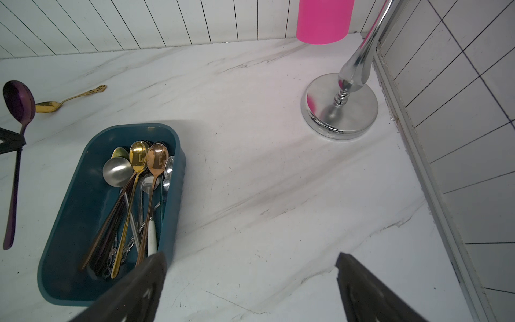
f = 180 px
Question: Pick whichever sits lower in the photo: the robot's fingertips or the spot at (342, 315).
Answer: The spot at (342, 315).

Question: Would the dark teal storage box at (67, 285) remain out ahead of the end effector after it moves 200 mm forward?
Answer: No.

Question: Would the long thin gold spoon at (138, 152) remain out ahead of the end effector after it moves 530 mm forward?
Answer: No.

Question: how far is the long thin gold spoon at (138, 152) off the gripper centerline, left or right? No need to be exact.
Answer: Left: 0.21 m.

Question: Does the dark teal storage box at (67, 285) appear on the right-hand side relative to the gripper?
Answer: No.

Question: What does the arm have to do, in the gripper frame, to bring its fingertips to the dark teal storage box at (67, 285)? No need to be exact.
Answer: Left: 0.25 m / down: 0.17 m / forward: 0.09 m.

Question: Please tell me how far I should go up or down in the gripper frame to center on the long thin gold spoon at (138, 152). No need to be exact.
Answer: Down: 0.05 m.

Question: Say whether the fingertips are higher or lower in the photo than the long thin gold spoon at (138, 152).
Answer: Lower.

